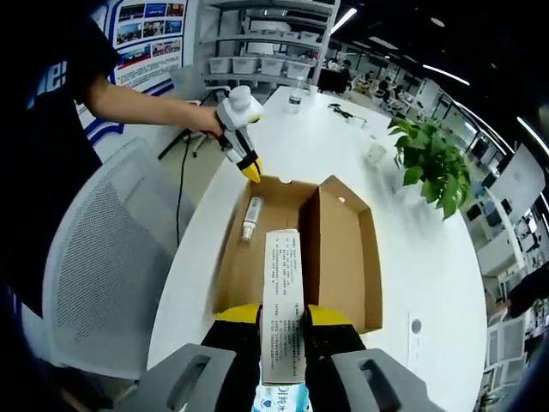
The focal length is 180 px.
Comparing the bottle at column 251, row 216 and the long white carton at column 283, row 300, the smaller distance from the camera belongs to the long white carton.
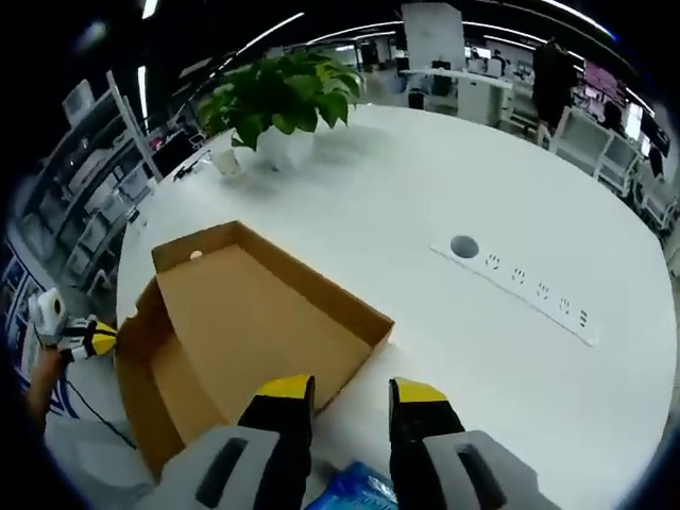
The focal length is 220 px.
Comparing the point at column 247, row 172 and the socket strip at column 521, row 282, the smaller distance from the camera belongs to the socket strip at column 521, row 282.
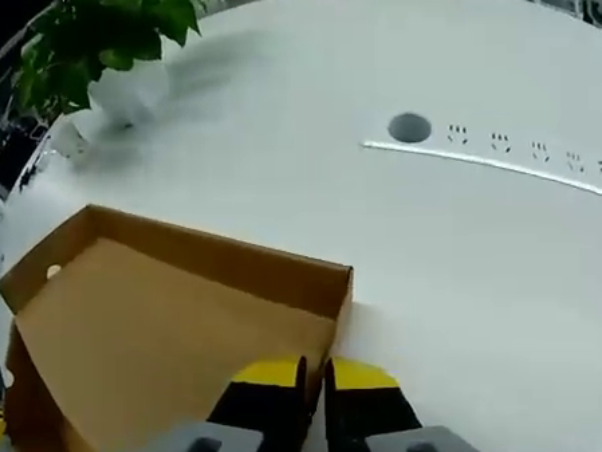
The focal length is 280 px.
Comparing the point at column 212, row 102 and the tabletop at column 515, row 268, the smaller distance from the camera belongs to the tabletop at column 515, row 268.
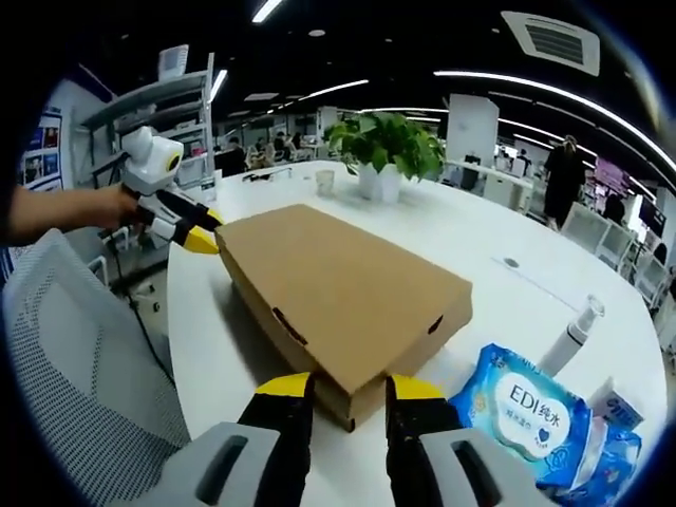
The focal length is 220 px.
Comparing the point at column 278, row 246 and the point at column 271, row 278, the smaller distance from the camera belongs to the point at column 271, row 278.
